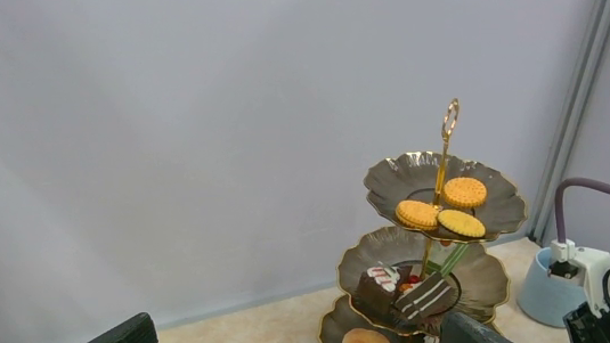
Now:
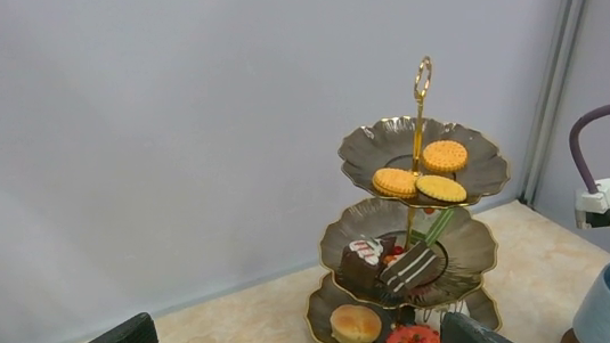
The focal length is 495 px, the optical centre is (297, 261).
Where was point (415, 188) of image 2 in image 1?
[436, 221]
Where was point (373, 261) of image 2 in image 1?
[389, 288]
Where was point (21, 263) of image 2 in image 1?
[46, 266]
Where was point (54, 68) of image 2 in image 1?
[98, 84]
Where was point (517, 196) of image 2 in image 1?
[527, 233]
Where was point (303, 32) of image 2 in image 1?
[335, 65]
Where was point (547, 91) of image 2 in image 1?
[562, 135]
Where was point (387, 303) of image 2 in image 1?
[401, 330]
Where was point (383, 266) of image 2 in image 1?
[399, 293]
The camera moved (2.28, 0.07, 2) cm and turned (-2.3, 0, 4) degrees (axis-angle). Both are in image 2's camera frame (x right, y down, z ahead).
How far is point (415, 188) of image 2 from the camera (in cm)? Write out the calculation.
Match in image 1: (436, 221)
Lens distortion: small
Corrected for the turn = (436, 221) rotated by (2.3, 0, -4) degrees = (433, 191)
Parallax in x = 433 - 415 = 18 px
Pixels from centre = 433 - 297 = 136 px
Depth = (focal length * move right - pixels from centre * move ahead) / parallax = (495 * 2.28 - 136 * 2) / 18 = (1128.6 - 272) / 18 = 856.6 / 18 = 47.6 cm
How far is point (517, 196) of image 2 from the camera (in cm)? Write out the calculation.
Match in image 1: (527, 233)
Lens distortion: small
Corrected for the turn = (527, 233) rotated by (2.3, 0, -4) degrees = (525, 197)
Parallax in x = 525 - 517 = 8 px, too small to triangulate
Estimated depth: about 97.4 cm
